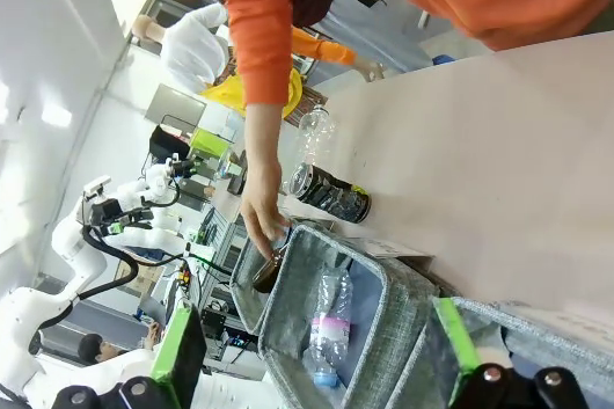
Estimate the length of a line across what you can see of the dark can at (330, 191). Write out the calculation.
Physical size ≈ 5.3 cm
Edges: (323, 209), (337, 178)
Size in the image = √((337 − 323)² + (209 − 178)²) = 34 px
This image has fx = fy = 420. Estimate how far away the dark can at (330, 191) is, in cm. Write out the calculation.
Depth = focal length × physical size / size in the image = 420 × 5.3 / 34 = 65.5 cm
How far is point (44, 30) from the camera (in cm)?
266.1
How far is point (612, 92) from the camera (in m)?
0.321
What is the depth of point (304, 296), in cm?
67.1
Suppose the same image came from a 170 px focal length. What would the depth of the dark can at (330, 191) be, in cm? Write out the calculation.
Depth = focal length × physical size / size in the image = 170 × 5.3 / 34 = 26.5 cm
